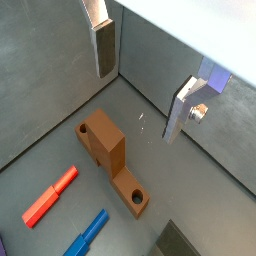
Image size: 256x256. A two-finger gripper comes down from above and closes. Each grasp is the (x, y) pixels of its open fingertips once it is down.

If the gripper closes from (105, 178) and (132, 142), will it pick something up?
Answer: Yes

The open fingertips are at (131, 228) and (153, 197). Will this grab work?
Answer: No

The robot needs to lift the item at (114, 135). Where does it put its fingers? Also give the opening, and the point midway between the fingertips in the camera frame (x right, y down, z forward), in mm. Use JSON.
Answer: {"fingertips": [[88, 163], [125, 129]], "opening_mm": 75, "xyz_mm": [-28, 20, 255]}

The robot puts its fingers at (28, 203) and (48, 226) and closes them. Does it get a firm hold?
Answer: Yes

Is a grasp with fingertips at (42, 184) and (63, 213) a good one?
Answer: Yes

